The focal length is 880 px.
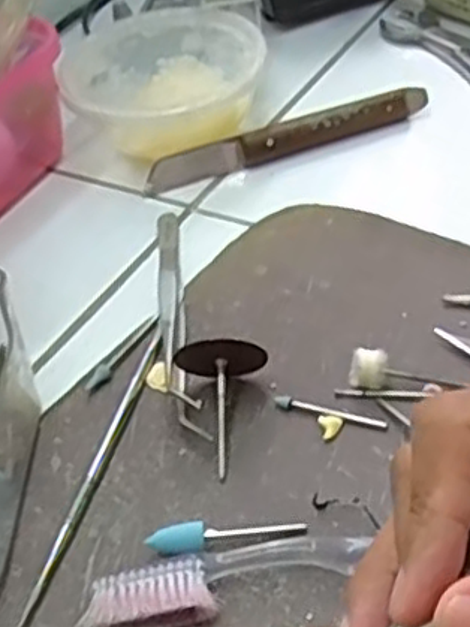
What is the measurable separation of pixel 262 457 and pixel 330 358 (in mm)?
51

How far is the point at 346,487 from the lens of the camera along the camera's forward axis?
28.9 centimetres

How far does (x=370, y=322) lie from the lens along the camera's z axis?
345 millimetres

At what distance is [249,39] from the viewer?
0.455 meters

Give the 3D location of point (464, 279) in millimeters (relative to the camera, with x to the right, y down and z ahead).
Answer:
(94, -14, 352)

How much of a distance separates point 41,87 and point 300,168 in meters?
0.136

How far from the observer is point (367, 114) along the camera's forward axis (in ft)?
1.448

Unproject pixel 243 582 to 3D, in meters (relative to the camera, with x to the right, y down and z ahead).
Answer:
(0.003, 0.084, 0.271)

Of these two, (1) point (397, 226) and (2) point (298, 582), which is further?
(1) point (397, 226)

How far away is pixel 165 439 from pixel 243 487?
3.7cm

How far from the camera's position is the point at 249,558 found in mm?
269

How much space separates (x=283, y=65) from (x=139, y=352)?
0.237 metres

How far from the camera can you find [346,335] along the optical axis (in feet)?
1.121

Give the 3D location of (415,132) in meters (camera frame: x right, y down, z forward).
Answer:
(0.092, -0.092, 0.444)

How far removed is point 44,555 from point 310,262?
16.4 cm

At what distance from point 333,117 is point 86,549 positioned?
0.824 feet

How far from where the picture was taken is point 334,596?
0.861 feet

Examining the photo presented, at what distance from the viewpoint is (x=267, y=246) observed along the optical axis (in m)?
0.388

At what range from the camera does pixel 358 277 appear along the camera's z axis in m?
0.366
